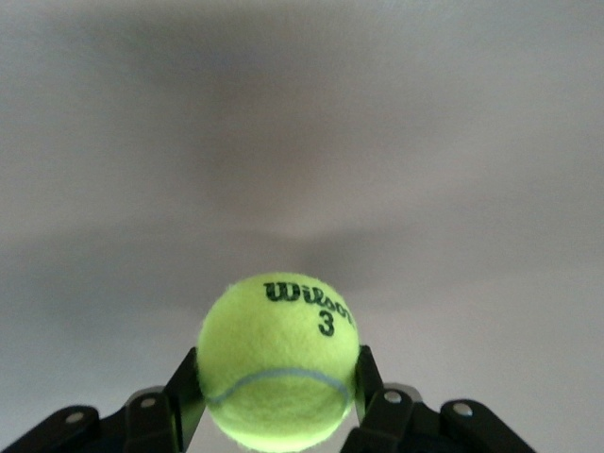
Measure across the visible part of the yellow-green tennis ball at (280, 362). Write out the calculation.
Real size ≈ 5.7 cm
Endpoints: (197, 362), (356, 362)
Size in the image = 356 - 197 = 159 px
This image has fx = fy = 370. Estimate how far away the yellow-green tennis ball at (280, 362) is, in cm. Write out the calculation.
Distance from the camera = focal length × real size / size in the image = 370 × 5.7 / 159 = 13.3 cm
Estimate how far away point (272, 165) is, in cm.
17.4
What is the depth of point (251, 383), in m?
0.118
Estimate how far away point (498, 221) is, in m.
0.191
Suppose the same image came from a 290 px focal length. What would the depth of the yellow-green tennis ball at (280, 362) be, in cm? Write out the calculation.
Distance from the camera = focal length × real size / size in the image = 290 × 5.7 / 159 = 10.4 cm
